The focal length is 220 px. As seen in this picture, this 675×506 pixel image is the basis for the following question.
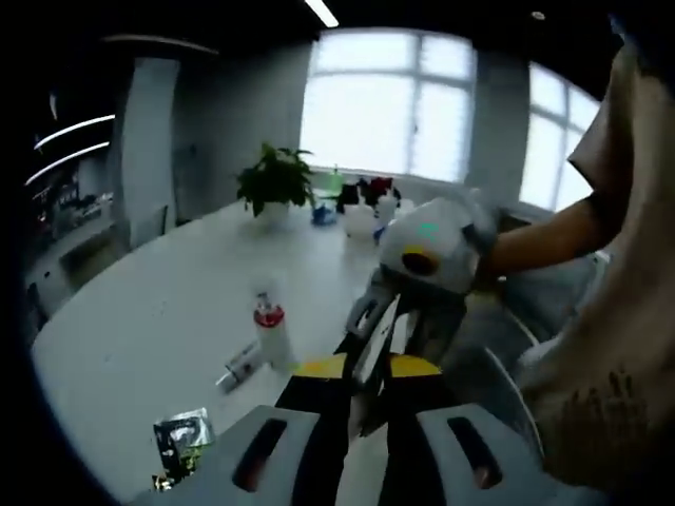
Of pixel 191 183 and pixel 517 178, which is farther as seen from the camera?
pixel 191 183

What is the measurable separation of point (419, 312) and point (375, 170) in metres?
2.128

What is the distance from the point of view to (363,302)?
18.9cm

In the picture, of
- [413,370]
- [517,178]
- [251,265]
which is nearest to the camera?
[413,370]

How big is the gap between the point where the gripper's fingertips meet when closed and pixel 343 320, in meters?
0.358

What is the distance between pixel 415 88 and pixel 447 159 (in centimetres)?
80.4

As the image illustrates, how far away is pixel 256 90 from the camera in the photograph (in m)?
1.826

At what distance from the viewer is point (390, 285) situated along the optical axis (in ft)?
0.629

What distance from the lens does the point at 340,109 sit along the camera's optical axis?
6.164ft

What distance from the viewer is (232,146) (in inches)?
83.77

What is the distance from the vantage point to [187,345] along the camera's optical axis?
0.334 m

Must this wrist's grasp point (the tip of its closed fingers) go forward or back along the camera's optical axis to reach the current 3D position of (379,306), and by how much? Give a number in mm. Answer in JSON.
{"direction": "forward", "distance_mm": 61}

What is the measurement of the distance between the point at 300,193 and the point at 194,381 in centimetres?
80.3

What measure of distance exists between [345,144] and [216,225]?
1.569 metres

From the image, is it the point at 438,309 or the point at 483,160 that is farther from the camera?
the point at 483,160

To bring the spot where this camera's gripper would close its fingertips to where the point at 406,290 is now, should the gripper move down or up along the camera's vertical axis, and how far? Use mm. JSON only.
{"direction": "up", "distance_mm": 24}

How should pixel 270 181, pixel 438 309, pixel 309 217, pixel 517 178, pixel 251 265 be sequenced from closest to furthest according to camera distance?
pixel 438 309 → pixel 251 265 → pixel 270 181 → pixel 309 217 → pixel 517 178

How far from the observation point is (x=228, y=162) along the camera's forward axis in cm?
222.6

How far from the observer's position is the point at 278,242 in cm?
81.4

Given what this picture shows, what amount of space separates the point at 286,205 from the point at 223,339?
0.642 m

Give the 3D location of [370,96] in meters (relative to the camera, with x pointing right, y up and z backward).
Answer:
(0.113, 1.606, -1.777)

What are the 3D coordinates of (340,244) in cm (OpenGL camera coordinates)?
(-7.2, 5.8, -84.3)

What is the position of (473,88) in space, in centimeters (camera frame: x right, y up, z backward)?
(111.0, 167.2, -148.4)

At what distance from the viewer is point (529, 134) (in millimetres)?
1482

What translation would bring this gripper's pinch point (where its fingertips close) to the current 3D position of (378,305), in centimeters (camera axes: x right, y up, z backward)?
(1.9, 1.2, -6.1)

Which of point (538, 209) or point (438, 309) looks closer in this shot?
point (438, 309)

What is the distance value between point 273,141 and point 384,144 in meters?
1.204
